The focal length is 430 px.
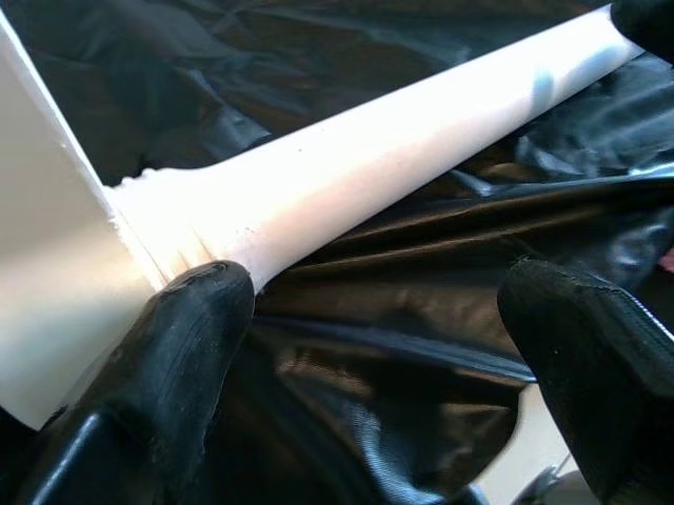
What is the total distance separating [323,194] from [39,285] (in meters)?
0.073

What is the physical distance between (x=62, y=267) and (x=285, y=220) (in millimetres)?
55

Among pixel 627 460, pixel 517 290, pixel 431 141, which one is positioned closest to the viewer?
pixel 627 460

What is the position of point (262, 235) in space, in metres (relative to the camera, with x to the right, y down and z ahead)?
(-0.021, -0.005, 0.115)

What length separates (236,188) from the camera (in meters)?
0.115

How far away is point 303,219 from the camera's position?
0.123m

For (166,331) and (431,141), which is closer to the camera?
(166,331)

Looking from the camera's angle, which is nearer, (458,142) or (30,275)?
(30,275)

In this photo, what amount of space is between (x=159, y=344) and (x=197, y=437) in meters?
0.020

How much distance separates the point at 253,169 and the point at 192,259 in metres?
0.039

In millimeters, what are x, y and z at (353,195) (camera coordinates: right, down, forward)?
(4, -18, 129)

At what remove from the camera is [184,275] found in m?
0.082

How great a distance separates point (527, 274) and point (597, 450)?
0.035m

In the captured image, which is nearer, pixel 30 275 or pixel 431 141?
pixel 30 275

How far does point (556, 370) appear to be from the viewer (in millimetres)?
79

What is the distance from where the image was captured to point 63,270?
83mm

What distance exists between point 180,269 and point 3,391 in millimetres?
38

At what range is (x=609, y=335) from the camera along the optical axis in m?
0.065

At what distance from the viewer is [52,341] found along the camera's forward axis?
0.080 metres

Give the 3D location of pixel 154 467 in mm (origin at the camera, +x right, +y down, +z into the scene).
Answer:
(-27, 31, 61)

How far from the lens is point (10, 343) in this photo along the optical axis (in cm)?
7.9

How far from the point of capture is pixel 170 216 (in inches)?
3.81

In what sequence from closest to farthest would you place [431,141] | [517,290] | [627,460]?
[627,460]
[517,290]
[431,141]
